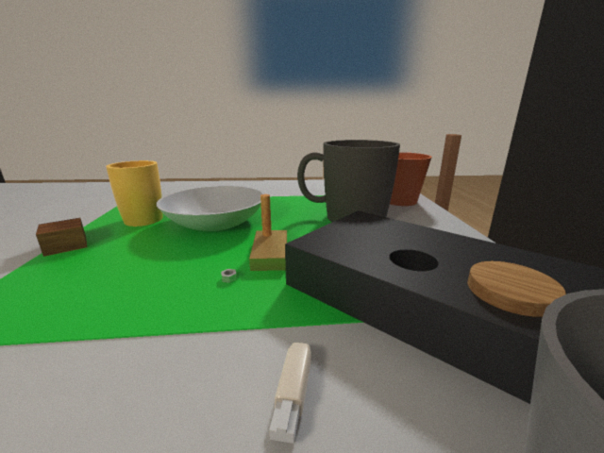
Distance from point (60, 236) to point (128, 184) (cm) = 9
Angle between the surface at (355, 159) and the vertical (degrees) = 1
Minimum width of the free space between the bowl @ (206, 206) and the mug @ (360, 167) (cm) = 5
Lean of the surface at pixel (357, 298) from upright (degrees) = 0
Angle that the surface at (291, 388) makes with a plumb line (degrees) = 90
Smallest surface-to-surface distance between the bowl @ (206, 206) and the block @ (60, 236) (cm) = 8
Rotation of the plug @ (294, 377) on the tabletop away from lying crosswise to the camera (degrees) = 81
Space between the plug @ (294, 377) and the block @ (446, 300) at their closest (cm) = 5
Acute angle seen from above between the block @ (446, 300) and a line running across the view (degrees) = 41
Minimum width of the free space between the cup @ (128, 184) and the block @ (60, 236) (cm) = 5
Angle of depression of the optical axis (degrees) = 21
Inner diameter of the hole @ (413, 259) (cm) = 4
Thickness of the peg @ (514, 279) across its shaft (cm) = 5
